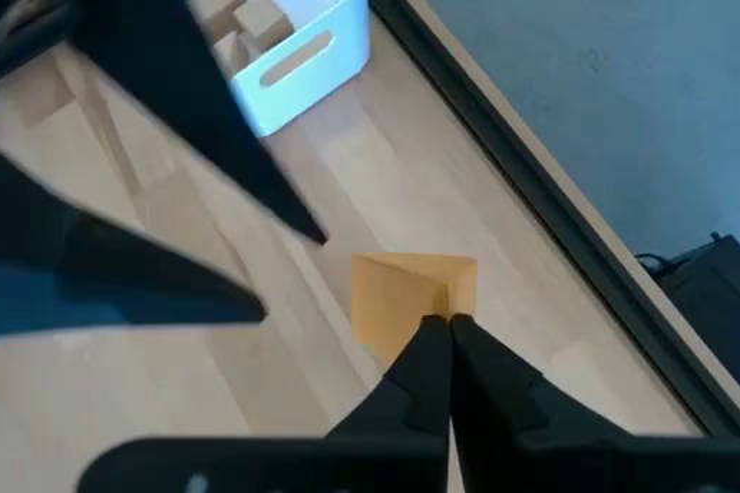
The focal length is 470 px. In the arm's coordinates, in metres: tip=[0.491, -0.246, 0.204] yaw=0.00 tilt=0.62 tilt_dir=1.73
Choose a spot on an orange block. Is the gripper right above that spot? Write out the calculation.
Orange block: pixel (408, 285)
Where the gripper would land: (447, 362)
Offset right in the picture ≈ -0.010 m
Offset up in the picture ≈ 0.015 m
Picture right, in the arm's axes = (cos(yaw), sin(yaw)) = (cos(0.00), sin(0.00)) = (1.000, 0.000)
Picture up, in the arm's axes = (-sin(yaw), cos(yaw)) = (0.000, 1.000)
Move = offset right * picture right + offset up * picture up = -0.010 * (1.000, 0.000) + 0.015 * (0.000, 1.000) = (-0.010, 0.015) m
New position = tip + move = (0.491, -0.246) + (-0.010, 0.015) = (0.481, -0.231) m
Length of the move = sqrt((-0.010)^2 + 0.015^2) = 0.018 m
Lined up (within 0.02 m)? 0.018 < 0.02, so yes
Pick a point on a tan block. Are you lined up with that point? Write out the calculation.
Tan block: pixel (271, 27)
Where the gripper would land: (447, 362)
Offset right in the picture ≈ -0.124 m
Offset up in the picture ≈ 0.238 m
Picture right, in the arm's axes = (cos(yaw), sin(yaw)) = (cos(0.00), sin(0.00)) = (1.000, 0.000)
Picture up, in the arm's axes = (-sin(yaw), cos(yaw)) = (0.000, 1.000)
Move = offset right * picture right + offset up * picture up = -0.124 * (1.000, 0.000) + 0.238 * (0.000, 1.000) = (-0.124, 0.238) m
New position = tip + move = (0.491, -0.246) + (-0.124, 0.238) = (0.367, -0.008) m
Length of the move = sqrt((-0.124)^2 + 0.238^2) = 0.268 m
Lined up (within 0.02 m)? 0.268 >= 0.02, so no
